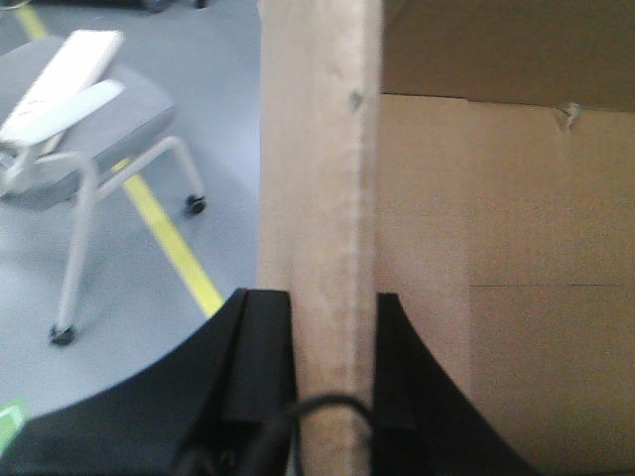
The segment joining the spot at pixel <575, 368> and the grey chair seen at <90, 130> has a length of 41.2 in.
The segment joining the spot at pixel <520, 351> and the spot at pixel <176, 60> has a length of 77.1 in.
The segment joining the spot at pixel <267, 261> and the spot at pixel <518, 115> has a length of 10.2 in.
